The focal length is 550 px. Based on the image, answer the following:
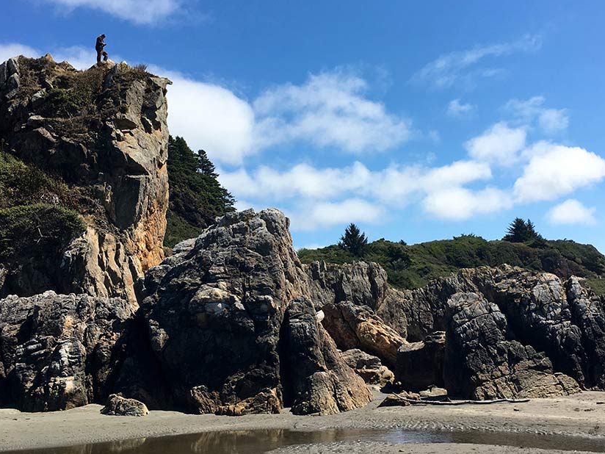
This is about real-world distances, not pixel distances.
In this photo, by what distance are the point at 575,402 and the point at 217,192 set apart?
50690mm

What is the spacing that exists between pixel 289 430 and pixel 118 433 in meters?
5.10

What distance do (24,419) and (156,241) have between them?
55.3 feet

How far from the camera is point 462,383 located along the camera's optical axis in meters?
21.3

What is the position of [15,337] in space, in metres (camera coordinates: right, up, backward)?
(-10.42, -4.01, -20.04)

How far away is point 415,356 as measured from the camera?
25658 mm

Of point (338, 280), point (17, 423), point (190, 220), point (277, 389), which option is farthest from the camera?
point (190, 220)

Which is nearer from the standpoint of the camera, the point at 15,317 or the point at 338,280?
the point at 15,317

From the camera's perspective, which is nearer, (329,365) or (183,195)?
(329,365)

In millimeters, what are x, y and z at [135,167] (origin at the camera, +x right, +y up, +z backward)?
(-9400, 3359, -31185)

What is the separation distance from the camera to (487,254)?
7282cm

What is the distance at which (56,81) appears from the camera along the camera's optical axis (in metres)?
35.1

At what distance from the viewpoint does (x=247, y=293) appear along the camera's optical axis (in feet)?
69.9

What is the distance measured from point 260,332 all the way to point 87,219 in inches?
525

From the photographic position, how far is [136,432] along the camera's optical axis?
16484mm

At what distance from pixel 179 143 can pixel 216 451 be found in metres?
55.5

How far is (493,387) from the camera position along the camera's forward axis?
20.5 meters

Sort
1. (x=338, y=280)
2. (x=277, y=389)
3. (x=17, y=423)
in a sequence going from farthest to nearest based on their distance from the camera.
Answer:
(x=338, y=280), (x=277, y=389), (x=17, y=423)

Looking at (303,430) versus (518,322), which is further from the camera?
(518,322)

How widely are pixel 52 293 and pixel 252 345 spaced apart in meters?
8.39

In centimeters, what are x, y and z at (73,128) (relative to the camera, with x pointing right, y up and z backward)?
(-1309, 563, -3169)

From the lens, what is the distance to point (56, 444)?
1486cm

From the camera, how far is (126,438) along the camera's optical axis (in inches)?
622
